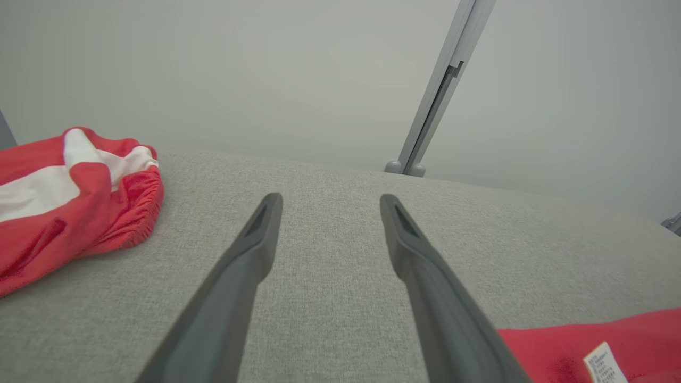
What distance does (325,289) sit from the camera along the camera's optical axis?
19.6 cm

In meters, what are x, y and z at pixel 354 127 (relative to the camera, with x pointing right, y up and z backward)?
(0.038, 0.138, -0.631)

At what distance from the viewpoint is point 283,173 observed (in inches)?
12.76

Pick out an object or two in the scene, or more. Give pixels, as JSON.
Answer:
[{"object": "garment", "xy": [585, 346]}]

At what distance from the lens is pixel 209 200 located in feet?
0.832

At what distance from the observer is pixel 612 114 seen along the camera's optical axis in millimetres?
635

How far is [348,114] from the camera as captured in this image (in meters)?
0.610

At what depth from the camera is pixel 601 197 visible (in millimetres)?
790

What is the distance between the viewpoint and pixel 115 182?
0.725 feet

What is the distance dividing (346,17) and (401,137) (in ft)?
0.970

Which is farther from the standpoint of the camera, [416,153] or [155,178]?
[416,153]

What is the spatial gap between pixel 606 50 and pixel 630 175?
43.9 cm

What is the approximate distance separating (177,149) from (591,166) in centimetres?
101.4

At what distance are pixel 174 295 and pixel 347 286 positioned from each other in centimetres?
12.0

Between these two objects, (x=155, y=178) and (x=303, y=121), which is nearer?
(x=155, y=178)

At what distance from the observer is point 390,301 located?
0.198m

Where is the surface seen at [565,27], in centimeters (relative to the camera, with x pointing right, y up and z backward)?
(47.5, 33.0, -52.1)

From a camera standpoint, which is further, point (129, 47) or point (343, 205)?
point (129, 47)
